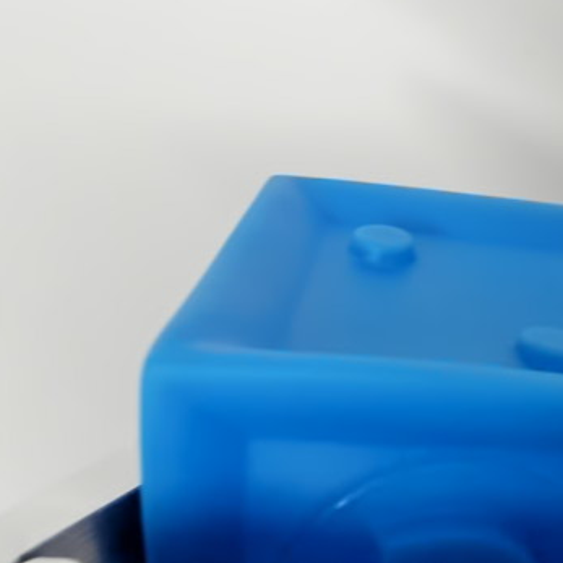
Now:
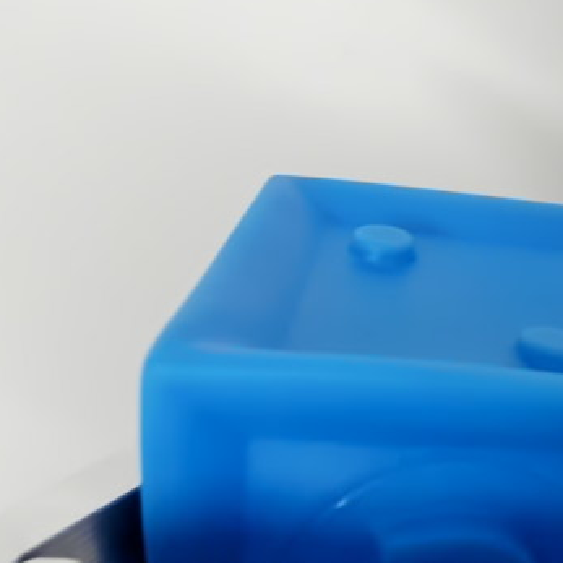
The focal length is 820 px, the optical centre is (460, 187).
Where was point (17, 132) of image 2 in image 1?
[165, 147]
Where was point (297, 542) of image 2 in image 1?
on the gripper
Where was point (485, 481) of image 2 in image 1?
moved
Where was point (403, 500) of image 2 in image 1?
moved
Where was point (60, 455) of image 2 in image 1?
hidden
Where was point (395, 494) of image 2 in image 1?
moved
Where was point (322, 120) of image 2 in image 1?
[494, 130]
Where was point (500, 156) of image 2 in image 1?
out of view
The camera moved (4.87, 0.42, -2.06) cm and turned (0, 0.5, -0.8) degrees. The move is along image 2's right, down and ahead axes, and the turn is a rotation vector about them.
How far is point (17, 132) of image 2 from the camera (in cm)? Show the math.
In image 1: (165, 147)
Lens distortion: small
Without the rotation = (165, 147) rotated by (0, -0.5, 0.8) degrees = (157, 143)
Shift in x = 157 − 17 = 140 px
Pixels from centre = 157 − 460 = -303 px
Depth = (focal length × move right − pixels from centre × move ahead) ÷ shift = (820 × 4.87 − (-303) × (-2.06)) ÷ 140 = (3993.4 − 624.18) ÷ 140 = 3369.22 ÷ 140 = 24.1 cm
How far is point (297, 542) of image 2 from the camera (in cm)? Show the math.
In image 1: it moves with the camera, so can't triangulate
Depth ≈ 7.4 cm
